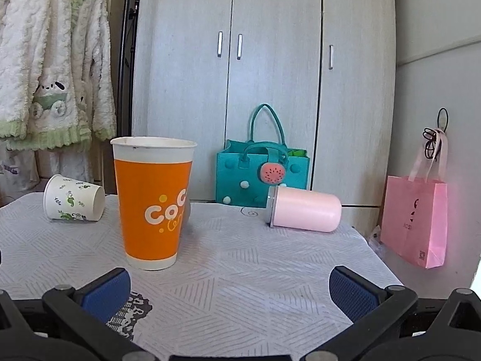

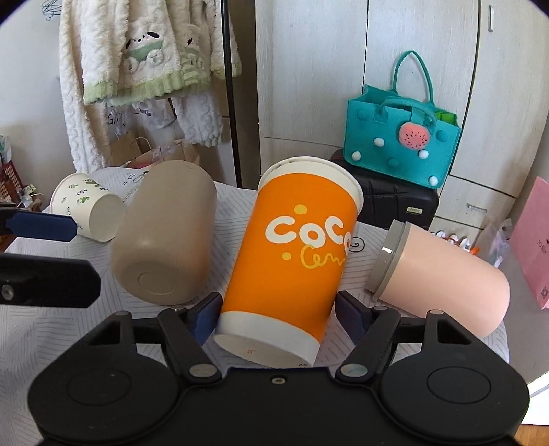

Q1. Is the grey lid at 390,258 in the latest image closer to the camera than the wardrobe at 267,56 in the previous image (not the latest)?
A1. yes

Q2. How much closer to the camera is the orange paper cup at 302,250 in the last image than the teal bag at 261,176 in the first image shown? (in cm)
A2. 81.6 centimetres

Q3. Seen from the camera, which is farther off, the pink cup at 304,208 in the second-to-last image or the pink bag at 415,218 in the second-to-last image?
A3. the pink bag

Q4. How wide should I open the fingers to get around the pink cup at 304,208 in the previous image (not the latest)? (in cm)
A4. about 5.9 centimetres

